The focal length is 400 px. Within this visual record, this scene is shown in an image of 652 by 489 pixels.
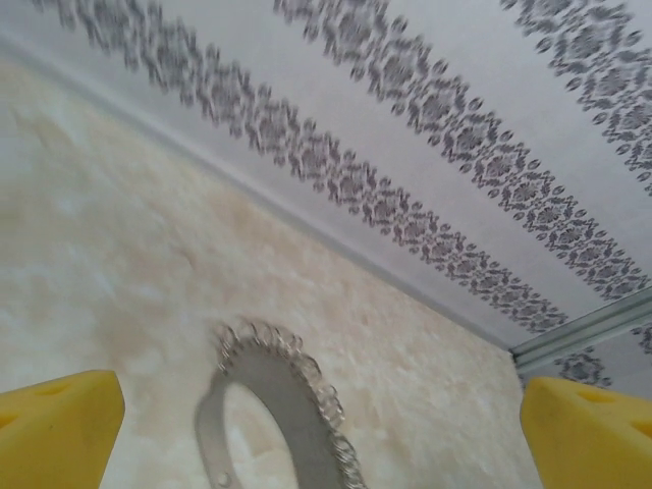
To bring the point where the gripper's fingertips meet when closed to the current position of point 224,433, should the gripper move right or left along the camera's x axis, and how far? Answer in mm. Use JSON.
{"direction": "left", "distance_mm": 70}

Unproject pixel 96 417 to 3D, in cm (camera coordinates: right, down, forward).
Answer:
(-4.8, 3.7, 8.6)

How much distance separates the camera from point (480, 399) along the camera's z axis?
556mm

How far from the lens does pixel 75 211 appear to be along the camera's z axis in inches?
12.26

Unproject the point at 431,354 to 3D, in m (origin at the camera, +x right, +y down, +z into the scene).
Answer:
(0.151, 0.142, 0.537)

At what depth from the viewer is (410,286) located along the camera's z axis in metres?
0.625

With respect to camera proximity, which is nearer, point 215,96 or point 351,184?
point 215,96

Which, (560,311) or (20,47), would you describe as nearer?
(20,47)

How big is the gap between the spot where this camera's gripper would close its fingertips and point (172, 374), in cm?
23.2

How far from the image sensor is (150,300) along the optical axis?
1.023 ft

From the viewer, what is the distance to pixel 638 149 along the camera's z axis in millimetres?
465

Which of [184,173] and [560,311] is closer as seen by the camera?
[184,173]

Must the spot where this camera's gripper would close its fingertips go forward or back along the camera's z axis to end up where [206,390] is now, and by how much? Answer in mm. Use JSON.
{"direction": "forward", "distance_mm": 207}

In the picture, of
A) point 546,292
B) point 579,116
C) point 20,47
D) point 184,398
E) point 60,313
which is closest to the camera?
point 60,313

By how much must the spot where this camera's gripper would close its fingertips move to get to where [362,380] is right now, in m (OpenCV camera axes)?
(0.044, 0.105, 0.325)

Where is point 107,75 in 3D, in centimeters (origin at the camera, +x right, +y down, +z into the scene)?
(-21.2, -17.2, 39.7)

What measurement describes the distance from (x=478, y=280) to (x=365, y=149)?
0.310 meters

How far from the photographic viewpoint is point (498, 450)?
516 mm

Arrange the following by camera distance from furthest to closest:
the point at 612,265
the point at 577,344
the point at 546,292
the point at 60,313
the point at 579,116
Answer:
the point at 577,344 > the point at 546,292 > the point at 612,265 > the point at 579,116 > the point at 60,313

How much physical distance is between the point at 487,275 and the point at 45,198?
57.8 cm

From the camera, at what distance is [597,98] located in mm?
422

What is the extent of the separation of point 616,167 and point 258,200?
1.436 ft

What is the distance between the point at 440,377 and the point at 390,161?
0.284 meters

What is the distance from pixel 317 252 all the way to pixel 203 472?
11.01 inches

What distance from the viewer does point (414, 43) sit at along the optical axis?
38.3 centimetres

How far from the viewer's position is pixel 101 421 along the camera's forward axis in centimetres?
8.7

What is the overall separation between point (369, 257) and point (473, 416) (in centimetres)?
25.1
